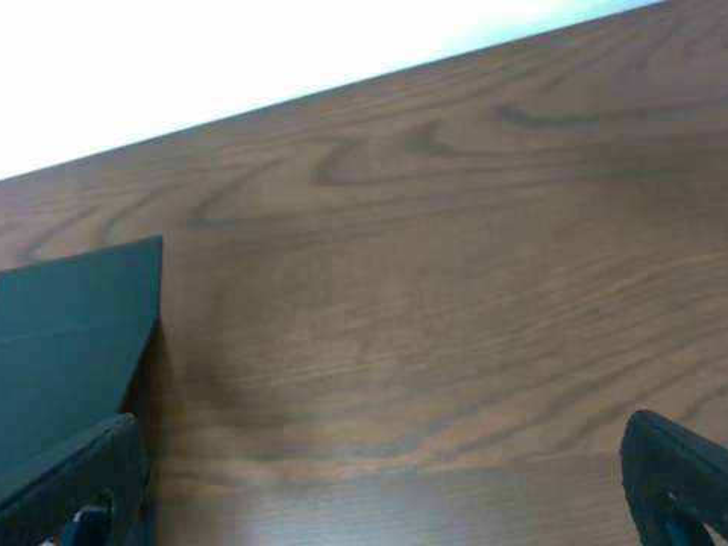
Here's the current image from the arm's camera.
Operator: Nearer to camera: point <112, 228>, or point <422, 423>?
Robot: point <422, 423>
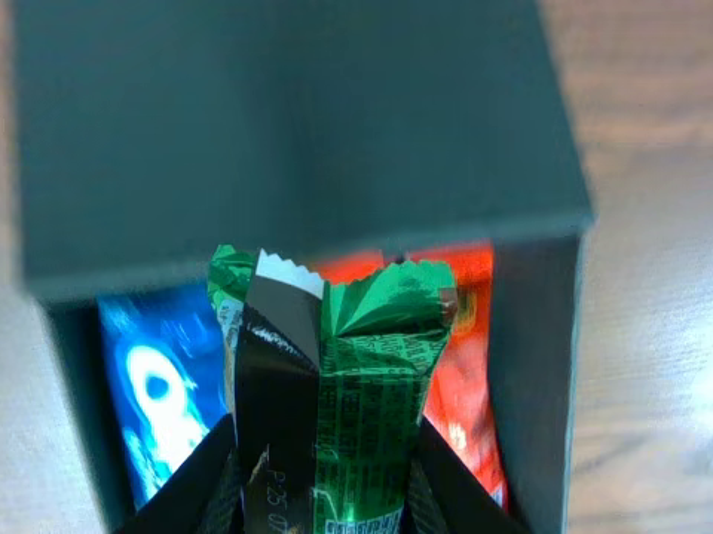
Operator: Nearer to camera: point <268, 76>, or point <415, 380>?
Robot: point <415, 380>
